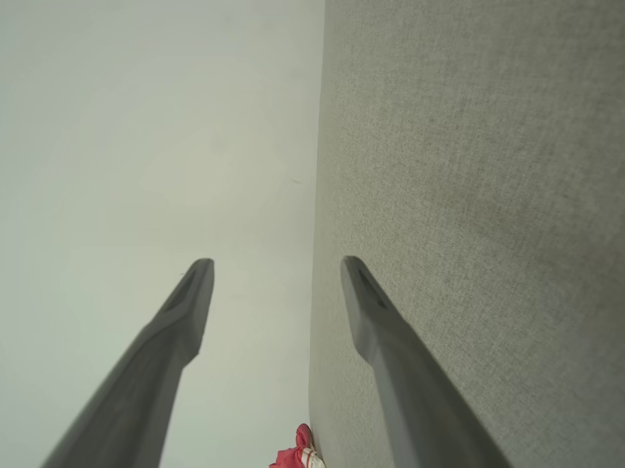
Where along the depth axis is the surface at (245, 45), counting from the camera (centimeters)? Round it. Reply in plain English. In this image, the depth of the surface at (245, 45) is roughly 51 cm.
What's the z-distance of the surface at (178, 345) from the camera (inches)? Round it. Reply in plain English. Looking through the camera, the surface at (178, 345) is about 3 in away.
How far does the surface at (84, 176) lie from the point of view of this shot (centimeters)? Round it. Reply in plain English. The camera sees the surface at (84, 176) at a depth of 53 cm.
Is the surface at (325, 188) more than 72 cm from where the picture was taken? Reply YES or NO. NO
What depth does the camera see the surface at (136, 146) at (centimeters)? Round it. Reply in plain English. In this image, the depth of the surface at (136, 146) is roughly 53 cm.
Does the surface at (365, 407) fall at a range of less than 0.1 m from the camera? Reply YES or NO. NO
